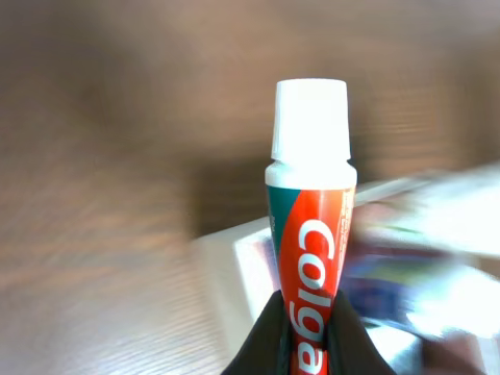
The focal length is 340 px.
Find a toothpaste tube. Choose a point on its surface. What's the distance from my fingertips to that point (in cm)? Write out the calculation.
Where the fingertips would meet: at (296, 308), depth ~ 9.5 cm
Toothpaste tube: at (310, 175), depth ~ 6.8 cm
Ahead = object depth - fingertip depth = 6.8 - 9.5 = -2.7 cm
Right of the fingertips ~ 0.3 cm
Down from the fingertips ~ -3.6 cm
Total distance = sqrt(ahead**2 + right**2 + down**2) = sqrt((-2.7)**2 + 0.3**2 + (-3.6)**2) = 4.5 cm
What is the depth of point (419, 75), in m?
0.440
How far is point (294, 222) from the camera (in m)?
0.070
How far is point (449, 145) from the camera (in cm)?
45.6
